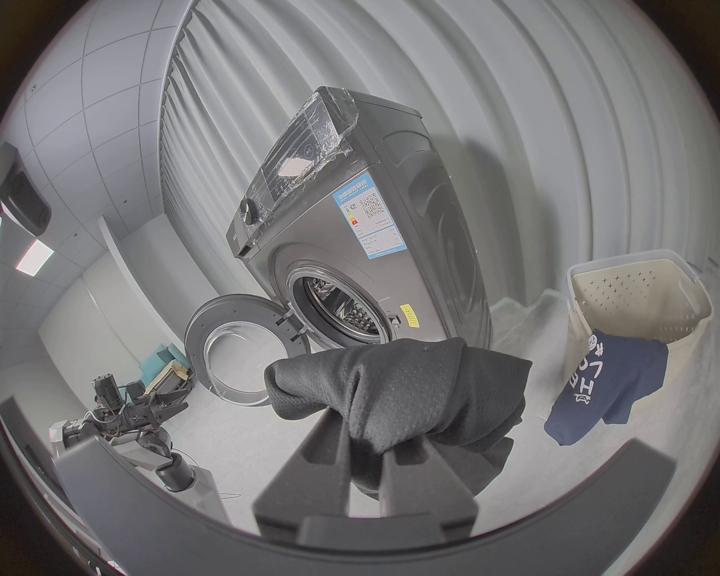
Point (224, 258) nearer to the lens than point (315, 150)? Write 1 for yes and 0 for no. 0
Which sits further from the lens, point (535, 246) or point (232, 162)? point (232, 162)
Give the depth of point (276, 161) relative to the camera. Give it in centimeters. Digits only. 26.5
Length of the straight line joining point (232, 162) and point (224, 258)? Give it in centimeters. Digits only. 146.0
Can you estimate how far point (282, 140) is from point (535, 246)? Give it in centimeters. Digits only. 84.8
What's the 3D distance point (218, 287) to point (315, 150)? Give it in centimeters. Digits only. 399.4
Identify the one closer to the camera: point (282, 140) or point (218, 287). point (282, 140)
